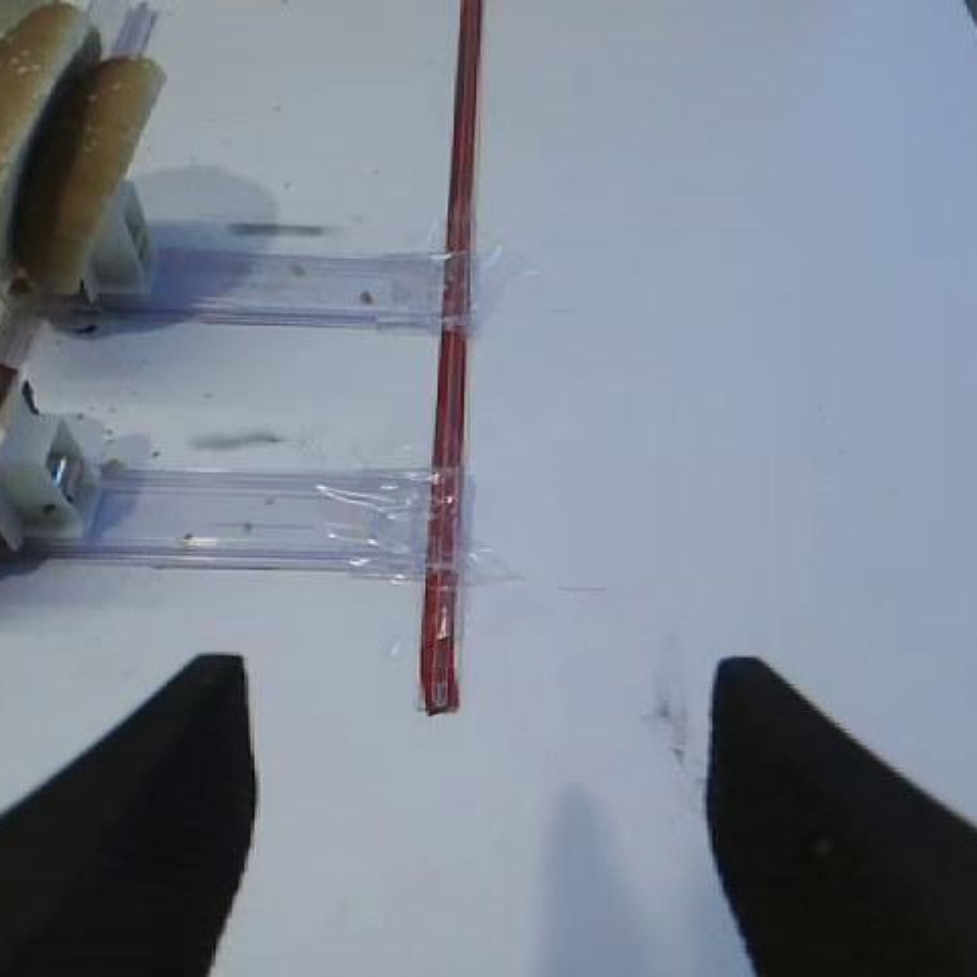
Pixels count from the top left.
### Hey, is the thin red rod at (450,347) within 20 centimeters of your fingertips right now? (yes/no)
No

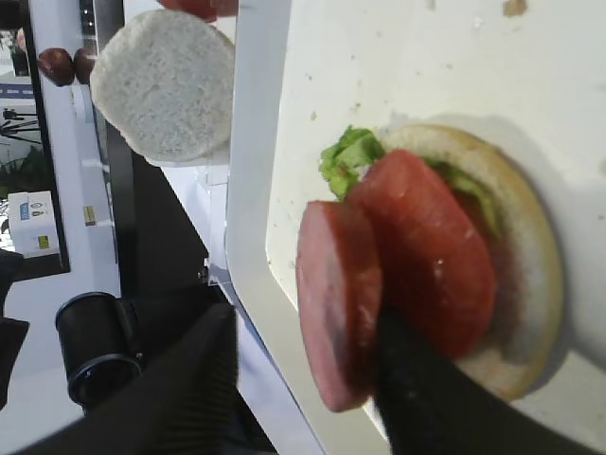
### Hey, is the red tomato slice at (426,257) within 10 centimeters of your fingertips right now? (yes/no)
Yes

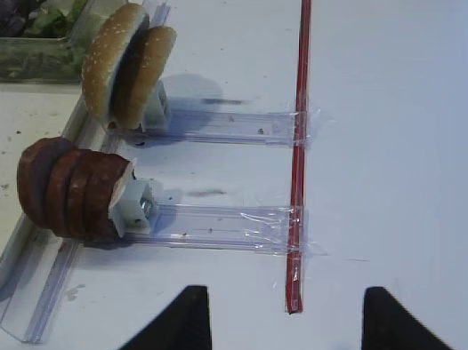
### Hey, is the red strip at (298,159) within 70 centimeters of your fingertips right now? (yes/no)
Yes

